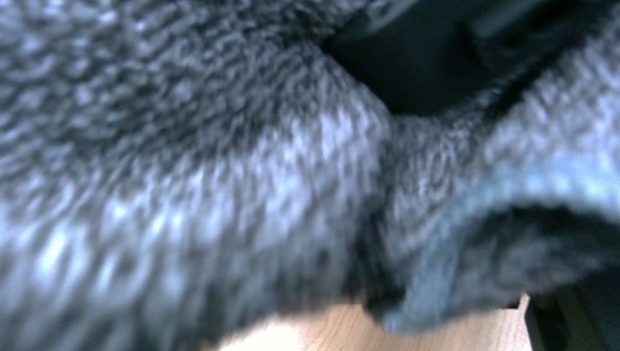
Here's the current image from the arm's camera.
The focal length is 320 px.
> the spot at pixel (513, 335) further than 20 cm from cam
No
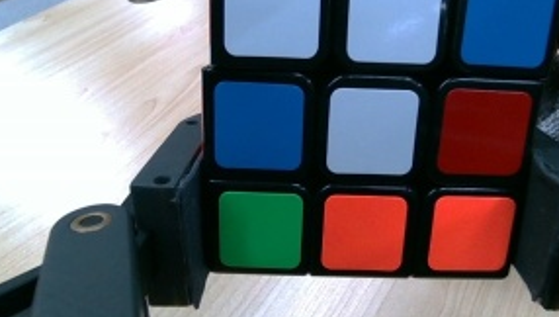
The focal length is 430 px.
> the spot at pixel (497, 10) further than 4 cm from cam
Yes
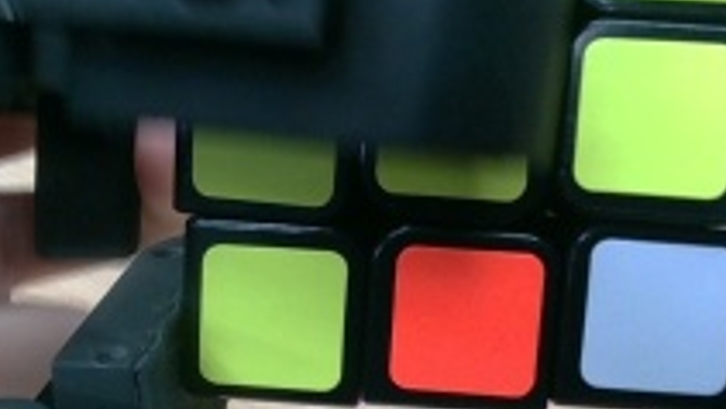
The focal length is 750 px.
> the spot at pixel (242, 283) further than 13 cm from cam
No
